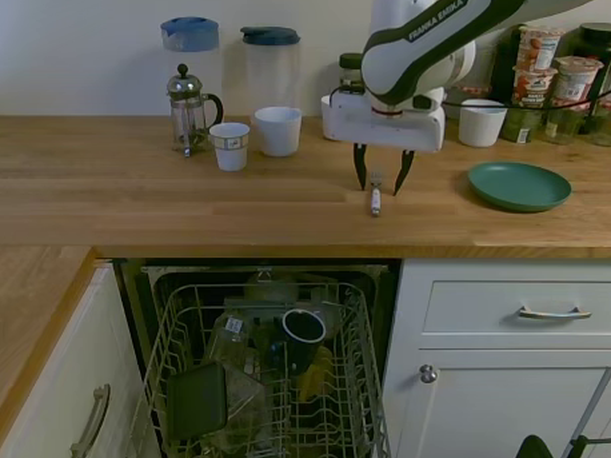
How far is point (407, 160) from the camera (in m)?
0.95
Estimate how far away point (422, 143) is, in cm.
91.2
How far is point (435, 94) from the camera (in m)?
0.86
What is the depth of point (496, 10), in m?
0.59
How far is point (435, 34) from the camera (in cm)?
64.8
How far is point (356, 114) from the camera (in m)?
0.92
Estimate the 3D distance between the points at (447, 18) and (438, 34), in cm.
2.1
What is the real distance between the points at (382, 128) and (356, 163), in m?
0.09
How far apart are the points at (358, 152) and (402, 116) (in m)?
0.11
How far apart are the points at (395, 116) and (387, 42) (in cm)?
20.0
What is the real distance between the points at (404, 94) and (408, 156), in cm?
22.7
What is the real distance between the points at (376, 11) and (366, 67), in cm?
12.6
